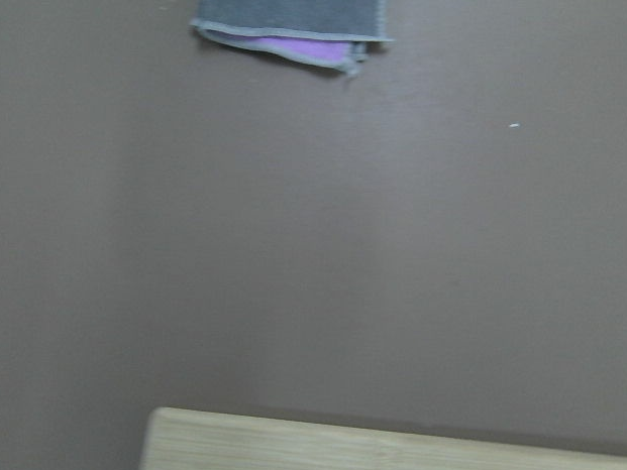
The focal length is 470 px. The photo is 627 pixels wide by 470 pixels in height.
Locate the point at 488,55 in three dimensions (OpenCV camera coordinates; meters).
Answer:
(0.131, -0.135, 0.350)

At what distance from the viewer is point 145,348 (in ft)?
1.00

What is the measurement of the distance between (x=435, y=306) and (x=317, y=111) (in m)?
0.16

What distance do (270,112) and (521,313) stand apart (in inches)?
8.90

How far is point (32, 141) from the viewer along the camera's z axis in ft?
1.04

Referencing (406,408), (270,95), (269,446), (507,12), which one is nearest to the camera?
(269,446)

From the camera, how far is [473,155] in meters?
0.34

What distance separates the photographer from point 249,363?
308mm

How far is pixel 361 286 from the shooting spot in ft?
1.05

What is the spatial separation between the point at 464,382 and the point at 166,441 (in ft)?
0.64

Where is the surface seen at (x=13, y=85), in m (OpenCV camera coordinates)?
(-0.206, -0.103, 0.321)

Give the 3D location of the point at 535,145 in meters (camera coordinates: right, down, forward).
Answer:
(0.164, -0.066, 0.342)

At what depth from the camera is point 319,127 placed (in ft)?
1.09

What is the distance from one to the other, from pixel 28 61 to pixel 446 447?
0.38m

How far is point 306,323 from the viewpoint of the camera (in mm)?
314

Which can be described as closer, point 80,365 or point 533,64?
point 80,365

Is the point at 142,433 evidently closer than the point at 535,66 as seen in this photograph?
Yes

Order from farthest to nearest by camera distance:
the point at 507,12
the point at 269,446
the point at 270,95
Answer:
the point at 507,12 > the point at 270,95 > the point at 269,446

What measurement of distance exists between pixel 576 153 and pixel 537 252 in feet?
0.27

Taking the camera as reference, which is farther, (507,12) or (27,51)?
(507,12)

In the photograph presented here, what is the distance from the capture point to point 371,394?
0.31 m

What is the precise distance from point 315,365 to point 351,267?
0.07 meters

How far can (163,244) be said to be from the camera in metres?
0.32
